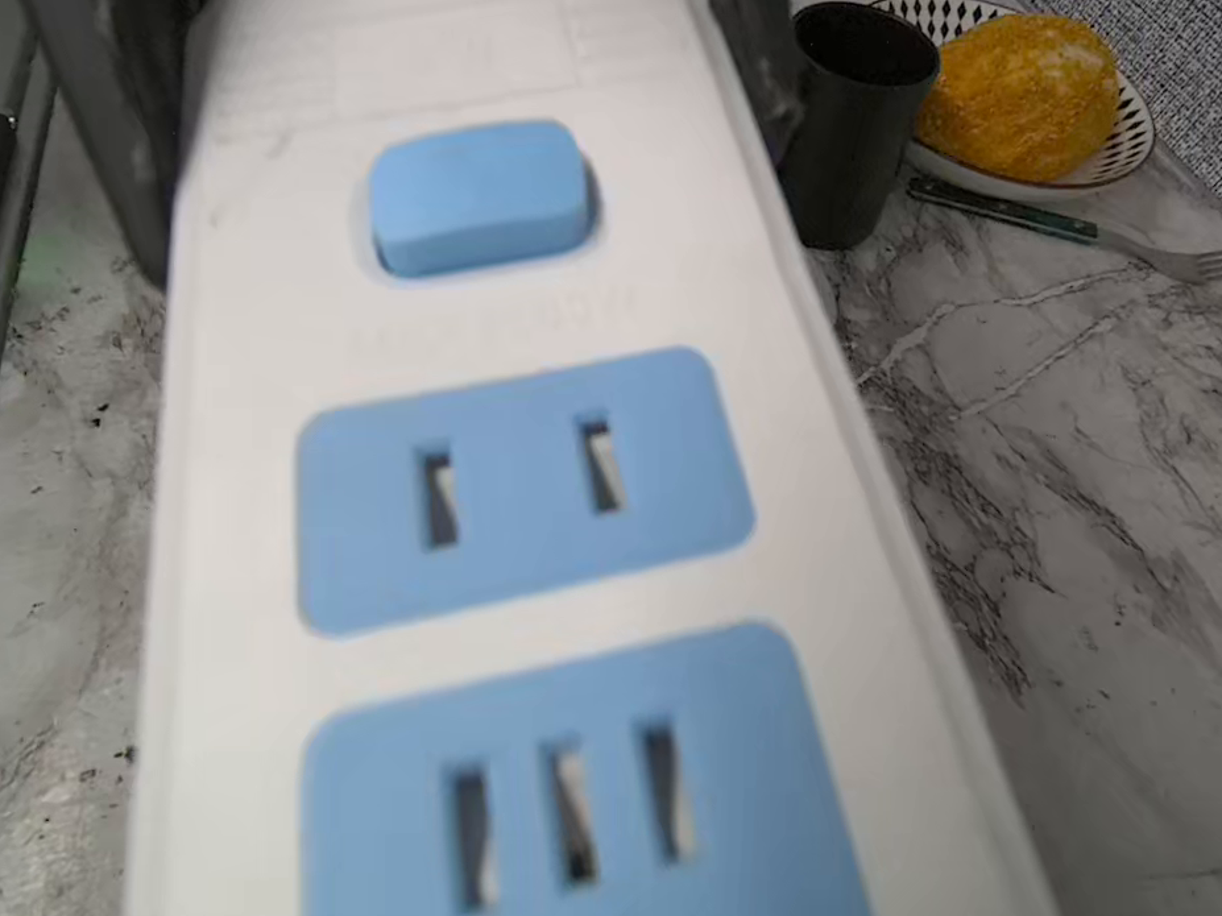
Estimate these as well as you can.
Suppose something hits the black mug @ <870, 58> on the side opposite the blue button @ <483, 195>. Does the black mug @ <870, 58> move left or right in the image?
Answer: left
In a depth visualization where nearer surfaces are drawn brighter, which would appear brighter, the blue button @ <483, 195> or the black mug @ <870, 58>?
Answer: the blue button
Is the x-value of the power strip @ <535, 332> larger than that of the black mug @ <870, 58> in the image?
Answer: no
